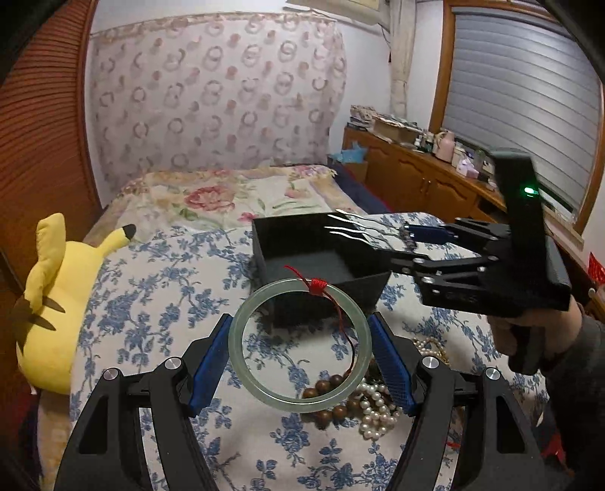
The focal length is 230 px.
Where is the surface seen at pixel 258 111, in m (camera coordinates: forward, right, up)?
(1.719, -0.380, 1.268)

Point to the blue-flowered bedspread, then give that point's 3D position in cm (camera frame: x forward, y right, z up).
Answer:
(159,286), at (25.6, -18.3, -3.8)

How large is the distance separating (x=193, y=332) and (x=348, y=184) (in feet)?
4.150

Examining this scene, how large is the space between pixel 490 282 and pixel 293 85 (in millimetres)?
2173

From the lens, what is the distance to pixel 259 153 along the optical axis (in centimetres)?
197.7

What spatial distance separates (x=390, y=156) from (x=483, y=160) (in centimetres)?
76.4

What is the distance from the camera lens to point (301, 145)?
2.048 meters

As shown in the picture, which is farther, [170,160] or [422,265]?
[170,160]

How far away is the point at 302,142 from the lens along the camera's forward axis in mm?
2025

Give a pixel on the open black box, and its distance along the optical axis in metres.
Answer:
(324,264), 0.319 metres

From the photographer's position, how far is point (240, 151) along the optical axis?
74.84 inches

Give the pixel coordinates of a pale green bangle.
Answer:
(237, 340)

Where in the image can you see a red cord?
(316, 283)

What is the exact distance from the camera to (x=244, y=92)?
5.140 ft

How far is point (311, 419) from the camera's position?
0.164 meters

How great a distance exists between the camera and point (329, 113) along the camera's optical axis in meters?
1.903

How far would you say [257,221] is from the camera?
0.288m

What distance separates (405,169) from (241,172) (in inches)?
45.99

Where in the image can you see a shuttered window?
[518, 94]

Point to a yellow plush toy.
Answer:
(56, 298)

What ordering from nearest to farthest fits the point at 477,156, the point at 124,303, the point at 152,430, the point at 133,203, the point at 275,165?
1. the point at 152,430
2. the point at 124,303
3. the point at 133,203
4. the point at 477,156
5. the point at 275,165

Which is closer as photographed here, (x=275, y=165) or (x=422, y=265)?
(x=422, y=265)

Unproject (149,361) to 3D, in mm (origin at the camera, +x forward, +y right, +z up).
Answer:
(180, -153, -105)
